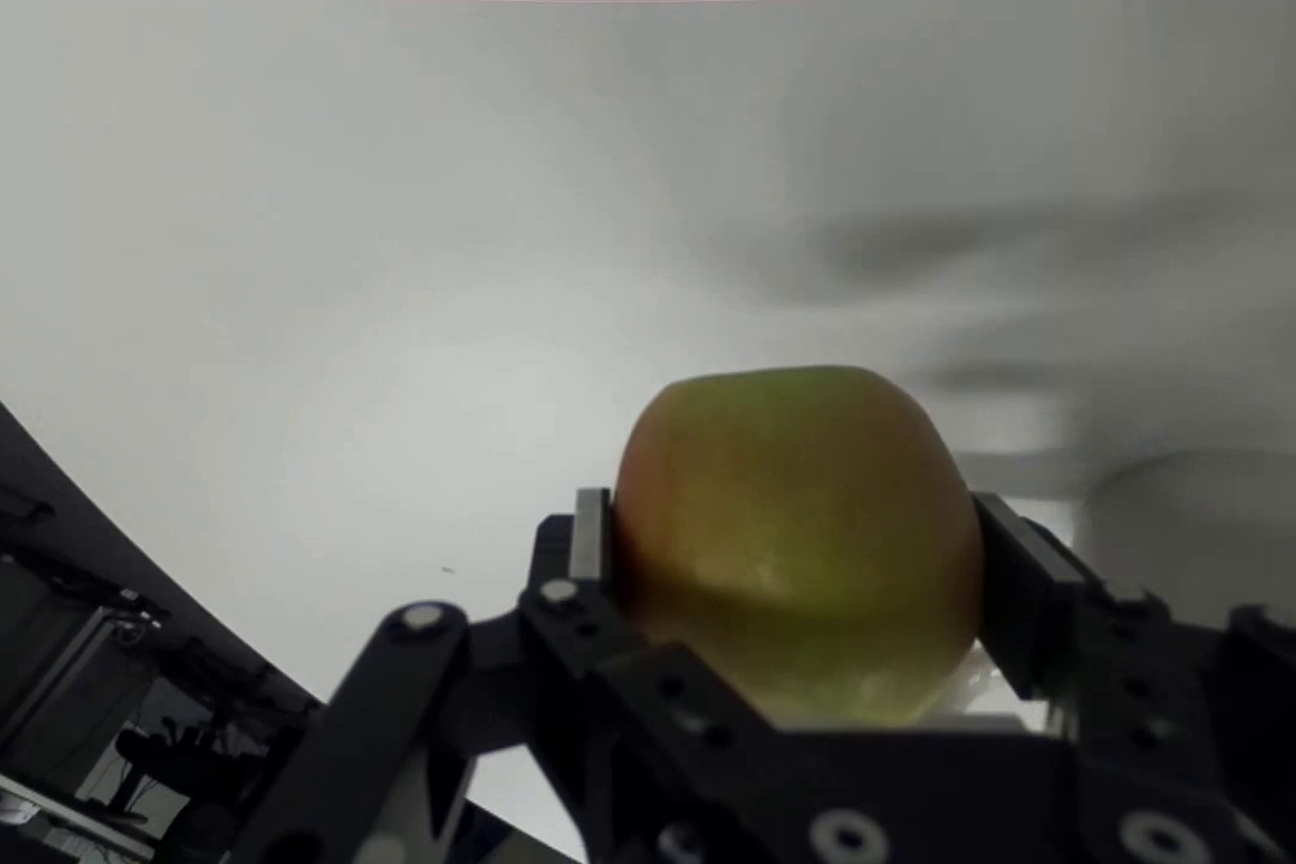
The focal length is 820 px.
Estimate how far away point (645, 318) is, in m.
0.210
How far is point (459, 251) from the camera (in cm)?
21.3
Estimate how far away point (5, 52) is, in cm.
21.1
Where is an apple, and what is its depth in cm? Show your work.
Pixel: (793, 469)
Opposite edges: (617, 547), (982, 547)
Apparent size = 982 - 617 = 365 px
Physical size ~ 6.3 cm
Depth = focal length * physical size / apparent size = 820 * 6.3 / 365 = 14.2 cm
